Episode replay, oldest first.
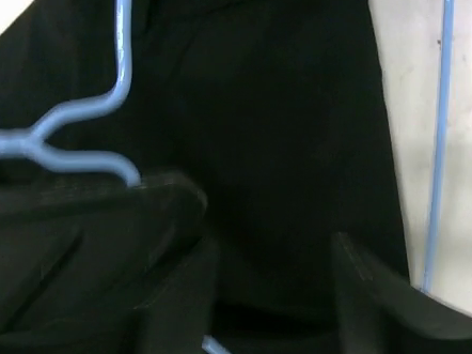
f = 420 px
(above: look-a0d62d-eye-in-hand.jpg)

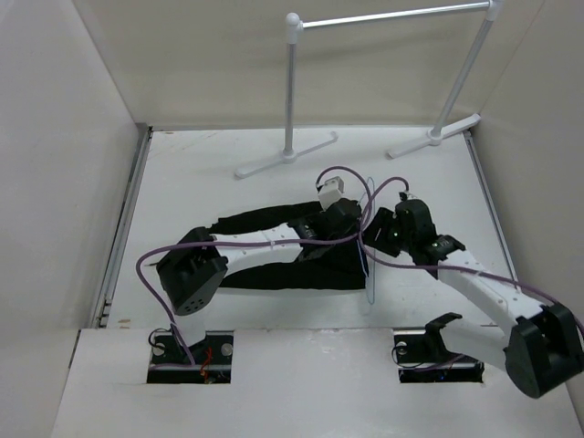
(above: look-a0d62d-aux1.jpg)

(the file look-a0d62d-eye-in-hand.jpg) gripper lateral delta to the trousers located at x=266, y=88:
left by 6 mm
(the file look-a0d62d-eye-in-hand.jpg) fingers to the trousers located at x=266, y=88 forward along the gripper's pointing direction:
91 mm
